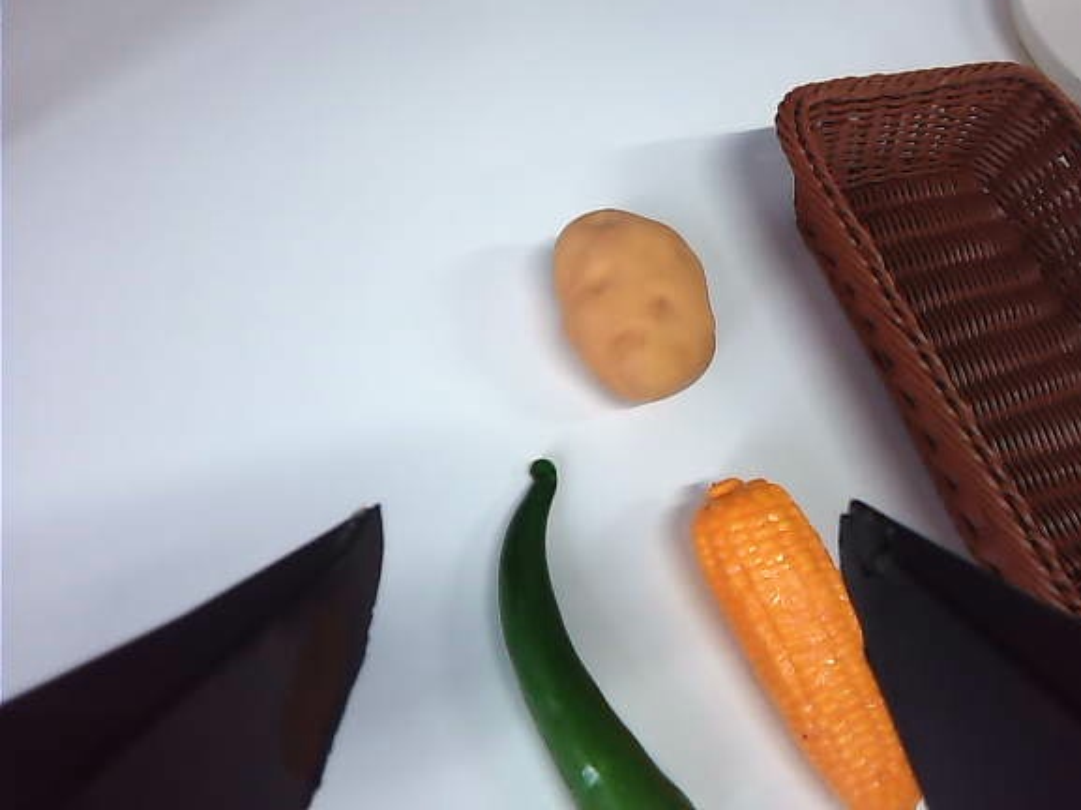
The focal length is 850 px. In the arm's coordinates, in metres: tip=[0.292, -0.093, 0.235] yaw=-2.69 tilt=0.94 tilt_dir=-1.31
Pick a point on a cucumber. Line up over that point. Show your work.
Cucumber: pixel (564, 670)
Spot straight below the gripper: (470, 742)
Offset right in the picture ≈ 0.026 m
Offset up in the picture ≈ 0.016 m
Picture right, in the arm's axes = (cos(yaw), sin(yaw)) = (cos(-2.69), sin(-2.69)) = (-0.900, -0.436)
Picture up, in the arm's axes = (-sin(yaw), cos(yaw)) = (0.436, -0.900)
Move = offset right × picture right + offset up × picture up = 0.026 × (-0.900, -0.436) + 0.016 × (0.436, -0.900) = (-0.016, -0.026) m
New position = tip + move = (0.292, -0.093) + (-0.016, -0.026) = (0.276, -0.119) m
Distance to move = √((-0.016)² + (-0.026)²) = 0.031 m
Lined up to begin with (within 0.02 m)? 0.031 ≥ 0.02, so no
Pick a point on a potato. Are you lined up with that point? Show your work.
Potato: pixel (636, 304)
Spot straight below the gripper: (470, 742)
Offset right in the picture ≈ 0.047 m
Offset up in the picture ≈ 0.155 m
Picture right, in the arm's axes = (cos(yaw), sin(yaw)) = (cos(-2.69), sin(-2.69)) = (-0.900, -0.436)
Picture up, in the arm's axes = (-sin(yaw), cos(yaw)) = (0.436, -0.900)
Move = offset right × picture right + offset up × picture up = 0.047 × (-0.900, -0.436) + 0.155 × (0.436, -0.900) = (0.025, -0.160) m
New position = tip + move = (0.292, -0.093) + (0.025, -0.160) = (0.317, -0.253) m
Distance to move = √(0.025² + (-0.160)²) = 0.162 m
Lined up (within 0.02 m)? 0.162 ≥ 0.02, so no
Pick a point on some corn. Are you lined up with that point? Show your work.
Corn: pixel (804, 630)
Spot straight below the gripper: (470, 742)
Offset right in the picture ≈ 0.109 m
Offset up in the picture ≈ 0.030 m
Picture right, in the arm's axes = (cos(yaw), sin(yaw)) = (cos(-2.69), sin(-2.69)) = (-0.900, -0.436)
Picture up, in the arm's axes = (-sin(yaw), cos(yaw)) = (0.436, -0.900)
Move = offset right × picture right + offset up × picture up = 0.109 × (-0.900, -0.436) + 0.030 × (0.436, -0.900) = (-0.085, -0.075) m
New position = tip + move = (0.292, -0.093) + (-0.085, -0.075) = (0.207, -0.168) m
Distance to move = √((-0.085)² + (-0.075)²) = 0.113 m
Lined up (within 0.02 m)? 0.113 ≥ 0.02, so no
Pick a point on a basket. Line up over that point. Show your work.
Basket: pixel (1012, 325)
Spot straight below the gripper: (470, 742)
Offset right in the picture ≈ 0.264 m
Offset up in the picture ≈ 0.204 m
Picture right, in the arm's axes = (cos(yaw), sin(yaw)) = (cos(-2.69), sin(-2.69)) = (-0.900, -0.436)
Picture up, in the arm's axes = (-sin(yaw), cos(yaw)) = (0.436, -0.900)
Move = offset right × picture right + offset up × picture up = 0.264 × (-0.900, -0.436) + 0.204 × (0.436, -0.900) = (-0.149, -0.299) m
New position = tip + move = (0.292, -0.093) + (-0.149, -0.299) = (0.143, -0.392) m
Distance to move = √((-0.149)² + (-0.299)²) = 0.334 m
Lined up to begin with (within 0.02 m)? 0.334 ≥ 0.02, so no
